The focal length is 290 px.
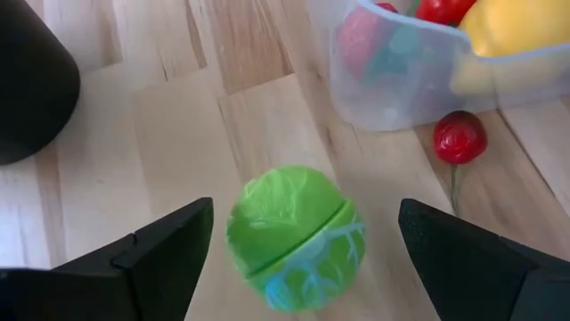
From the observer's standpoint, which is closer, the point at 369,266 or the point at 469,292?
the point at 469,292

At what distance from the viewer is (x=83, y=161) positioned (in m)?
0.14

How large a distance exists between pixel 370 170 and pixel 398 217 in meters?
0.02

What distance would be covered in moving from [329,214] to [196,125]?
0.08 m

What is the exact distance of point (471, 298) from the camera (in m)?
0.07

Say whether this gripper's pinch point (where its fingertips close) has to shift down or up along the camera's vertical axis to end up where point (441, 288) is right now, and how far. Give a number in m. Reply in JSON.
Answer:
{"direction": "down", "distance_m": 0.018}

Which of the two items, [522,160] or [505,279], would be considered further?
[522,160]

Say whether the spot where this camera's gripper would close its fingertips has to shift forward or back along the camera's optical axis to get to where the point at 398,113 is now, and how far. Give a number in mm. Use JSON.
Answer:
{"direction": "forward", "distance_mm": 23}

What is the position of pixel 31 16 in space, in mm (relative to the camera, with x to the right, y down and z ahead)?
(-117, -67, 131)

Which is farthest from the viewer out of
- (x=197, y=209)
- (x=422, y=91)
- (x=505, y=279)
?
(x=422, y=91)

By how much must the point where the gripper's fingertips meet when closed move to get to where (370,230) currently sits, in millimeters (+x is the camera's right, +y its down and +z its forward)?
(25, 10, 14)

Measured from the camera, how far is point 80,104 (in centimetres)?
15.1

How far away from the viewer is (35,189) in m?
0.14

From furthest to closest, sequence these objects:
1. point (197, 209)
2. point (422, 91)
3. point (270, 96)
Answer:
1. point (270, 96)
2. point (422, 91)
3. point (197, 209)

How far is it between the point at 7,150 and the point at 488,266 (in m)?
0.20

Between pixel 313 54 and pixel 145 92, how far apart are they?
0.294 feet

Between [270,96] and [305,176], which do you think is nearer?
[305,176]

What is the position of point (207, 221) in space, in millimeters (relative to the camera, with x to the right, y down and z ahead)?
(-27, 20, 99)

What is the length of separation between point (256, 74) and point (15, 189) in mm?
132

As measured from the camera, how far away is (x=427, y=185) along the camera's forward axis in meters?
0.13

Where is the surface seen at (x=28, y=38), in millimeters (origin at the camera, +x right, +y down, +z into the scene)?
(-114, -54, 125)

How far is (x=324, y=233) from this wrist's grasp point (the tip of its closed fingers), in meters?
0.02

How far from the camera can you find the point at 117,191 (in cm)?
13.6

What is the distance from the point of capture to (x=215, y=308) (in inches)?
4.68

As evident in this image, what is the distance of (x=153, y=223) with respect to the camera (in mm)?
80

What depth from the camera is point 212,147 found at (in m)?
0.14

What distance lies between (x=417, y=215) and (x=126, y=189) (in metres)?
0.13
